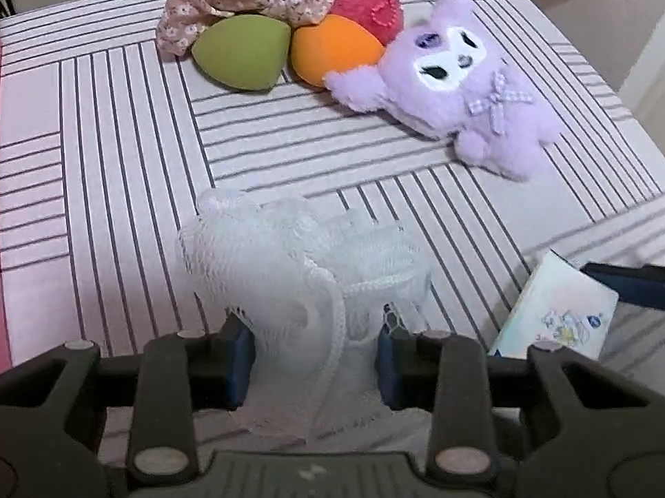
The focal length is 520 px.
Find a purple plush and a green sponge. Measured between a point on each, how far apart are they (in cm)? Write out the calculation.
Purple plush: pixel (454, 85), depth ≈ 24.0 cm
Green sponge: pixel (241, 53), depth ≈ 25.0 cm
Gap in the image plane ≈ 10.6 cm
Depth gap = 25.0 - 24.0 = 1.0 cm
Total distance = √(gap in the image plane² + depth gap²) = √(10.6² + 1.0²) = 10.6 cm
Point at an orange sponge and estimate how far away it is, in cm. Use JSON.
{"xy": [335, 49], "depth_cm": 25.1}
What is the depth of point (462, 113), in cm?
24.1
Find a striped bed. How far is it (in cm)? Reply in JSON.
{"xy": [96, 152], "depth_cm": 23.8}
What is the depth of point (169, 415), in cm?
6.9
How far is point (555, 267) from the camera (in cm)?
19.9
